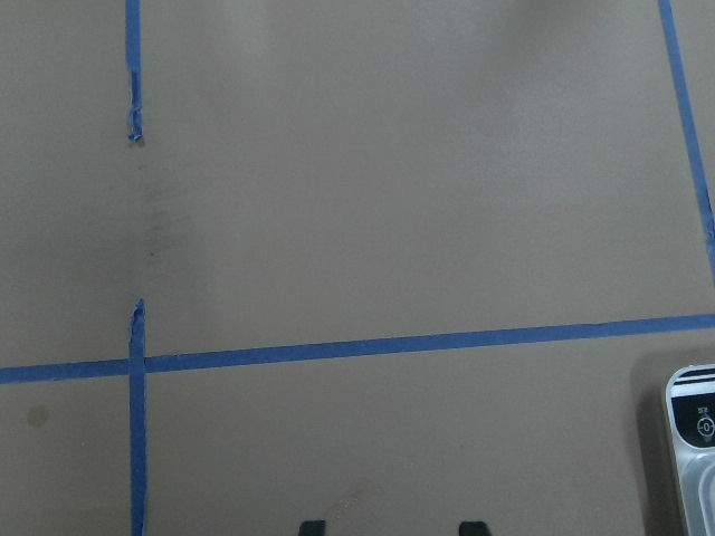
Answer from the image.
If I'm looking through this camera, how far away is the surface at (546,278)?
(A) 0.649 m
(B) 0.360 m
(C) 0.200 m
B
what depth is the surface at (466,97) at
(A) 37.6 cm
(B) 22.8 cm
A
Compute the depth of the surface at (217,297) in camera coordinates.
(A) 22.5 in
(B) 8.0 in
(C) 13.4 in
C
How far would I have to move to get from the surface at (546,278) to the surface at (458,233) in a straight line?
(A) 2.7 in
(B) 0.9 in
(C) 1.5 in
A
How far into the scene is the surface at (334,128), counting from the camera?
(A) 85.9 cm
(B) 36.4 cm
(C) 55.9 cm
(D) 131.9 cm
B
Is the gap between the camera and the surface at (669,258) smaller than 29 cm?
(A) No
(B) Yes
A
